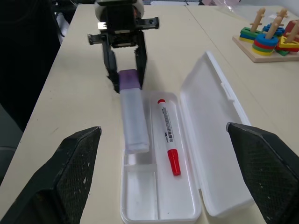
(1) How distant is the red marker at (167, 134) from the point at (146, 183)?
Solution: The segment joining the point at (146, 183) and the red marker at (167, 134) has a length of 7.3 cm.
(2) In this picture, how far from the camera is the red marker at (167, 134)?
Solution: Looking through the camera, the red marker at (167, 134) is about 26.4 cm away.
(3) Estimate the camera's range to the point at (14, 189).
Solution: The camera is separated from the point at (14, 189) by 21.8 cm.
(4) Depth estimate for the point at (203, 21), please.
Solution: Along the camera's viewing axis, the point at (203, 21) is 60.3 cm out.
(5) Find the distance between the point at (202, 155) and the camera.
Solution: The distance between the lens and the point at (202, 155) is 24.4 cm.
(6) If you measured straight from the point at (203, 21) to the point at (14, 189) with a ruler, what would you get?
Solution: distance from the point at (203, 21) to the point at (14, 189) is roughly 64.9 cm
(7) How much distance separates the camera from the point at (144, 68)?
Solution: The photo places the point at (144, 68) at a depth of 23.9 cm.
